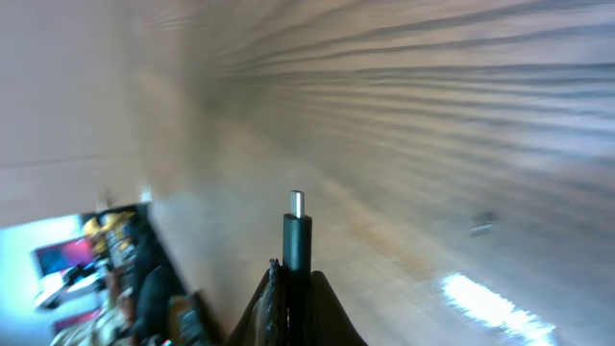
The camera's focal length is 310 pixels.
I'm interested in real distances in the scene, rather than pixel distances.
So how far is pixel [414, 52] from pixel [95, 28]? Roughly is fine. That's roughly 751 mm.
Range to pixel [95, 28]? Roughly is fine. It's 659 mm away.
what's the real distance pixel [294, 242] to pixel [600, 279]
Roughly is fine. Best guess: 117 mm.
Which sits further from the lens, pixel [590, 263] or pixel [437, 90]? pixel [437, 90]
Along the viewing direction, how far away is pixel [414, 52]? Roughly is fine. It's roughly 158 mm from the lens.
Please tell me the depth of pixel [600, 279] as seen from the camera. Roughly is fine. 115 mm from the camera.
